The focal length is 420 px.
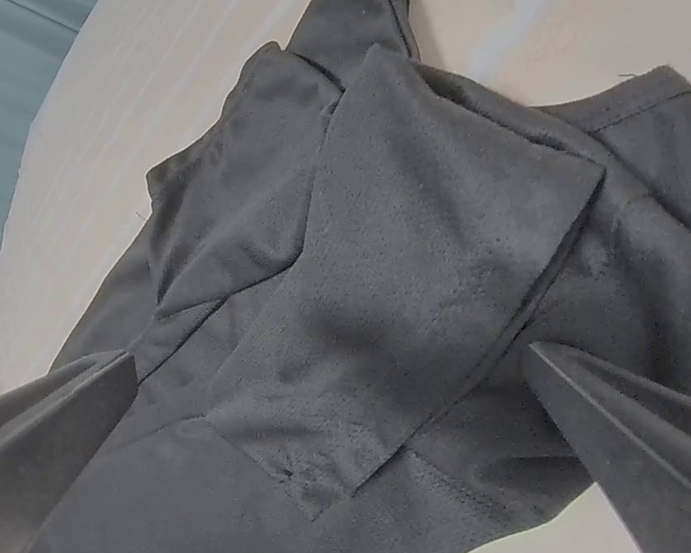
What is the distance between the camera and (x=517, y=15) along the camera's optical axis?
131 mm

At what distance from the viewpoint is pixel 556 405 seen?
9.1cm

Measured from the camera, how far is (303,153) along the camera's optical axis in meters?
0.180

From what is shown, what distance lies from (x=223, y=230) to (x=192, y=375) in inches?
3.21

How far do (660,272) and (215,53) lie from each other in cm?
31.6

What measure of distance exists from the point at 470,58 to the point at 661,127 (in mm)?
78

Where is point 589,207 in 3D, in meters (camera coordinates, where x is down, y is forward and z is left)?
(-0.014, 0.096, -0.060)

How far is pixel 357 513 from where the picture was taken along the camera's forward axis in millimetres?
139

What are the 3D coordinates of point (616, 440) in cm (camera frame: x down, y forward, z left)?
(3.1, 6.9, -4.7)

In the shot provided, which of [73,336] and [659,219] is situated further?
[73,336]

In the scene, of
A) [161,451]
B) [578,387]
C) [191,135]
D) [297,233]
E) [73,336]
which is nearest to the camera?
[578,387]

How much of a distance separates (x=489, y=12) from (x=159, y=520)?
0.908 feet

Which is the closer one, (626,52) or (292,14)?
(626,52)

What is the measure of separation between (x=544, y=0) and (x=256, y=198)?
0.148 m

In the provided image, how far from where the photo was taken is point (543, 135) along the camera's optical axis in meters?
0.104

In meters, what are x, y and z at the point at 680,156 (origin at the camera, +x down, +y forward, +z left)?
(-0.024, 0.088, -0.084)

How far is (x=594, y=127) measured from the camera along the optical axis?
4.06 inches

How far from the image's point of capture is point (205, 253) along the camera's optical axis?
20.4cm

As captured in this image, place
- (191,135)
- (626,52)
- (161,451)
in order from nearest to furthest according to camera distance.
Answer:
1. (626,52)
2. (161,451)
3. (191,135)

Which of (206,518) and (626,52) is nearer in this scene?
(626,52)

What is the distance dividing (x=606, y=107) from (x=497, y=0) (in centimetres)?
7.3

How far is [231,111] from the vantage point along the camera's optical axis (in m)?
0.222

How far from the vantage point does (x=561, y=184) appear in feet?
0.313
